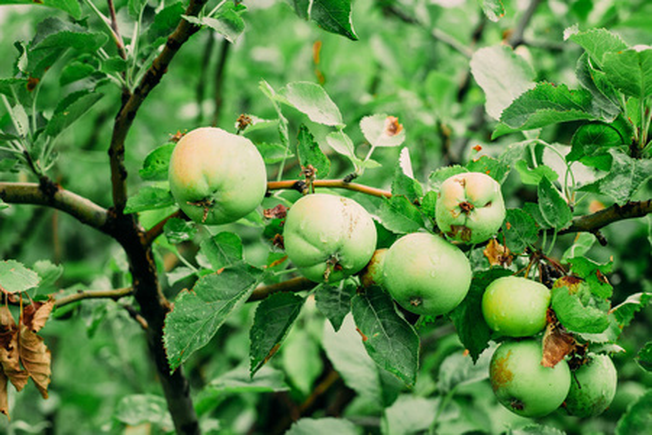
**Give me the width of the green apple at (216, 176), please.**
roughly 6.4 cm

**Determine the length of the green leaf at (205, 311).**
roughly 7.6 cm

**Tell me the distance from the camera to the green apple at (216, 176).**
roughly 57.3 cm

